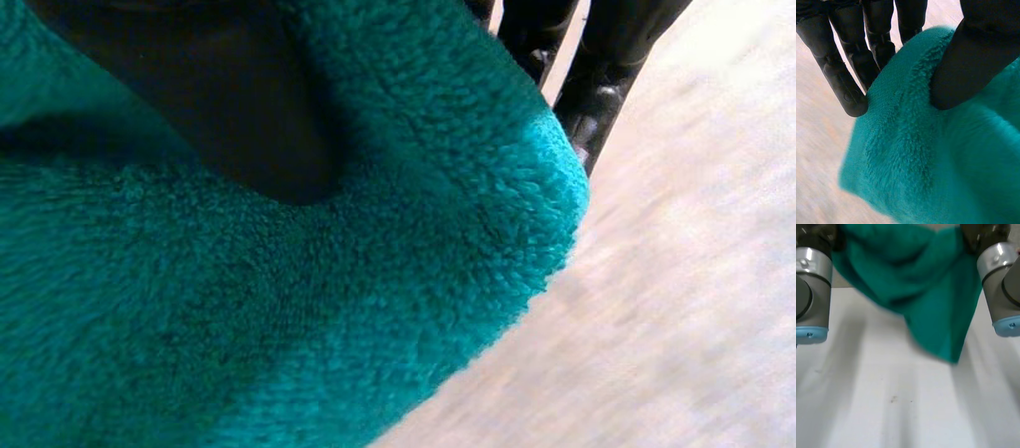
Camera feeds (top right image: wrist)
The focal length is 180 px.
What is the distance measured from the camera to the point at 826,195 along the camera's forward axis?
21.67 inches

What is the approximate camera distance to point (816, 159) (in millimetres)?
583

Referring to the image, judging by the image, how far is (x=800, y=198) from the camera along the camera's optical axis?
21.72 inches

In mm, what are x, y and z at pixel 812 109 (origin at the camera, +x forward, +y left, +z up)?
(632, 334, 7)

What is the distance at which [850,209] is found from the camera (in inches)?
21.06

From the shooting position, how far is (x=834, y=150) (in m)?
0.587

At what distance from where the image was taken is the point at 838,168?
57.0 cm

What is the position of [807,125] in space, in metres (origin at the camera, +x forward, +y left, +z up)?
(0.617, 0.344, -0.047)

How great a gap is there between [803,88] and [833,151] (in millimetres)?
262

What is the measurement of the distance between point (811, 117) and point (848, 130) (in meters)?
0.145

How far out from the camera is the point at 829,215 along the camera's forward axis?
53.3 centimetres

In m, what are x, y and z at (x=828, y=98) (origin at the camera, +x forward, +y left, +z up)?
(0.640, 0.281, 0.047)

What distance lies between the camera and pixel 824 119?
61.9 centimetres

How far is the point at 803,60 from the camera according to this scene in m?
0.686
